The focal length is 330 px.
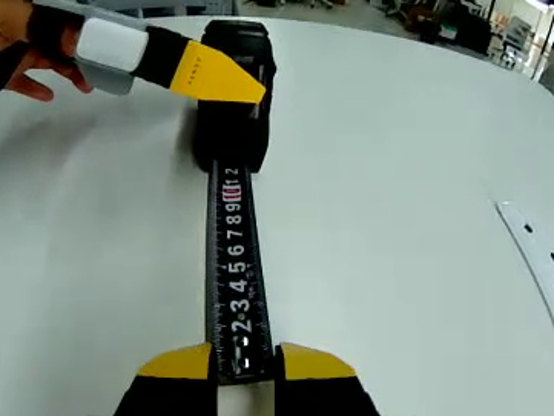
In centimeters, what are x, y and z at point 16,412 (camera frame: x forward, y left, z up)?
(8.4, 11.0, -9.2)

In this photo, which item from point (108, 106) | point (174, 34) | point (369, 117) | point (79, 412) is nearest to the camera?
point (79, 412)

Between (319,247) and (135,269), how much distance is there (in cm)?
9.7

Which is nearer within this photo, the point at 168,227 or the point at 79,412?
the point at 79,412

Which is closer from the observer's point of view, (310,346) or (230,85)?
(310,346)

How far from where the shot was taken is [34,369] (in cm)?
10.1

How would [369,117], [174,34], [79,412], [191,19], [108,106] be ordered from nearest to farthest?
1. [79,412]
2. [174,34]
3. [108,106]
4. [369,117]
5. [191,19]

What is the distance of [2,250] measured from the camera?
137mm

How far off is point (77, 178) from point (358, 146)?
0.21 m

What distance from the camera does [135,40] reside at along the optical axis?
13.0cm

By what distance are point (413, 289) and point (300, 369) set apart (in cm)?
9.9

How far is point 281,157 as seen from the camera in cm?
22.3

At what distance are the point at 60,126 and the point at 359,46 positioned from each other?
41.8cm

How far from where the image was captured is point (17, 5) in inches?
4.04

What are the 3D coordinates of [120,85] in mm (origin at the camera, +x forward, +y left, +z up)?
(152, 84, 67)

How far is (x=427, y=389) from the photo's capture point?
123mm

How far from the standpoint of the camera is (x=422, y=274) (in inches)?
6.65

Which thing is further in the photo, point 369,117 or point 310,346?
point 369,117

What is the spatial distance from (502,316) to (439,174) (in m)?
0.12

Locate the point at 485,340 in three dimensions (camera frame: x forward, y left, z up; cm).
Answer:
(14.1, -11.7, -7.4)

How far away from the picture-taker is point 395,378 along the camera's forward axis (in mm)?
127

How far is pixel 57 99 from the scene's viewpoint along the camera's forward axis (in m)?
0.25

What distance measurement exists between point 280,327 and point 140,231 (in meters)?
0.09
